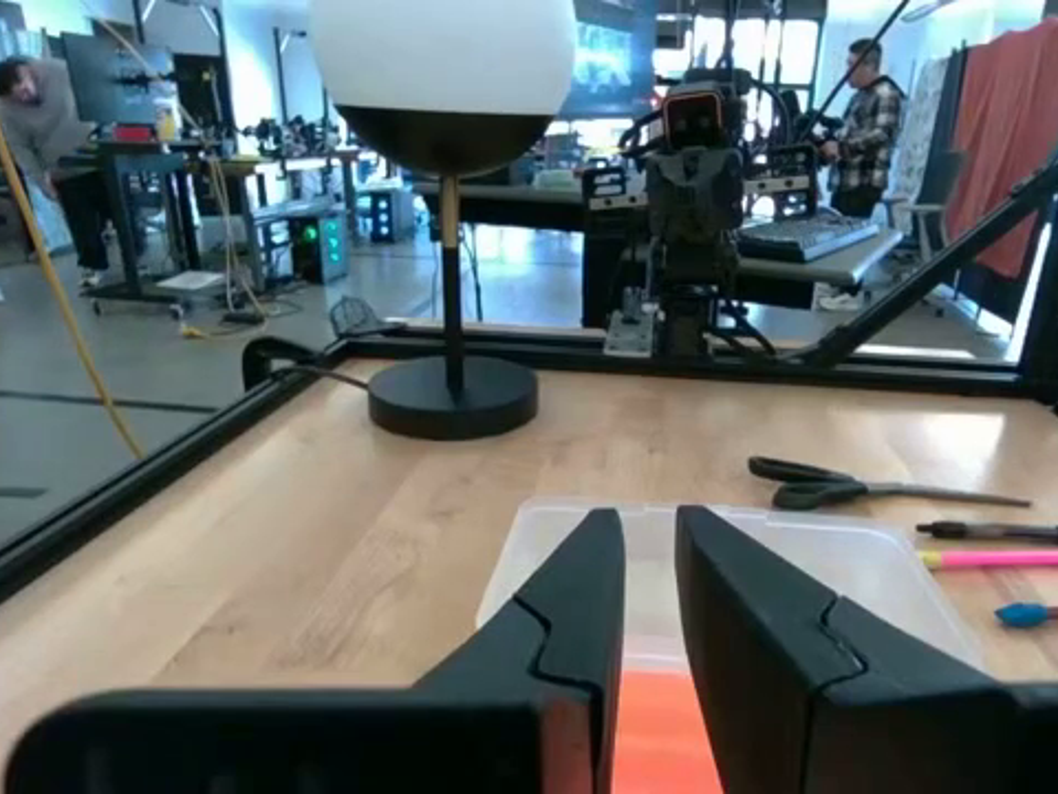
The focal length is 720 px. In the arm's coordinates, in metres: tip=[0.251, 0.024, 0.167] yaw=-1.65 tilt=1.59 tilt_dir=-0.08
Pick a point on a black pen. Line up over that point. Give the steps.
Black pen: pixel (951, 530)
Where the gripper would land: below the picture
Offset right in the picture ≈ 0.246 m
Offset up in the picture ≈ 0.324 m
Picture right, in the arm's axes = (cos(yaw), sin(yaw)) = (cos(-1.65), sin(-1.65)) = (-0.079, -0.997)
Picture up, in the arm's axes = (-sin(yaw), cos(yaw)) = (0.997, -0.079)
Move = offset right × picture right + offset up × picture up = 0.246 × (-0.079, -0.997) + 0.324 × (0.997, -0.079) = (0.304, -0.271) m
Target = tip + move = (0.251, 0.024) + (0.304, -0.271) = (0.555, -0.247) m
Length of the move = √(0.304² + (-0.271)²) = 0.407 m
Lined up already (within 0.02 m)? 0.407 ≥ 0.02, so no
